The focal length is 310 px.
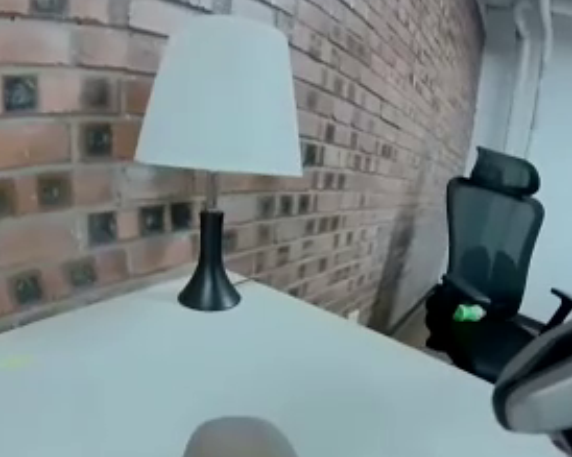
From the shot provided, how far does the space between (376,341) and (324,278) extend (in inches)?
22.52

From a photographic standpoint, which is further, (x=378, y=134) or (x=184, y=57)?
(x=378, y=134)

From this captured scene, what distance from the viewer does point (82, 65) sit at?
0.35 metres

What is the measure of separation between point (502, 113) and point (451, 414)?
283.5 cm

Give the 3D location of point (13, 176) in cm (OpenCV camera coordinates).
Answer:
(-31.7, -8.3, 30.7)

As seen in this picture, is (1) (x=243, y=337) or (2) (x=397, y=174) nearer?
(1) (x=243, y=337)

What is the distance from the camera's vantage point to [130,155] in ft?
1.42

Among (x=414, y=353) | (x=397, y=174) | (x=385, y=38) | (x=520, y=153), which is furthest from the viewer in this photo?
(x=520, y=153)

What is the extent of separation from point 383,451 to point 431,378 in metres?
0.14

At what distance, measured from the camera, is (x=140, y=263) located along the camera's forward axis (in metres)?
0.47

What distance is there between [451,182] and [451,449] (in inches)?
48.36

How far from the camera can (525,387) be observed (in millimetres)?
121

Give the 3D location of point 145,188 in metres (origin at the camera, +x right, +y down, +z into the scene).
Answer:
(-0.210, -0.068, 0.460)

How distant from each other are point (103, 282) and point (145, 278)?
7.3 cm

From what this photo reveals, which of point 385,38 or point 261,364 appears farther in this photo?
point 385,38

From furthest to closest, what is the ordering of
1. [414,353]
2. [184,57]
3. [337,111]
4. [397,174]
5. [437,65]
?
[437,65], [397,174], [337,111], [414,353], [184,57]

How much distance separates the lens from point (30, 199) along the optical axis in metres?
0.33

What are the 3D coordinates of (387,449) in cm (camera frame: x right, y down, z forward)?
(9.5, 18.5, 22.6)

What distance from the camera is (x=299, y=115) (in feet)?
2.39

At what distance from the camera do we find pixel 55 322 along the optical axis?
343mm

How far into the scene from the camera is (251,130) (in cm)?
35.2

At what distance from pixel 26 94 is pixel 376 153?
0.99m

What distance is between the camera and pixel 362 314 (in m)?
1.33
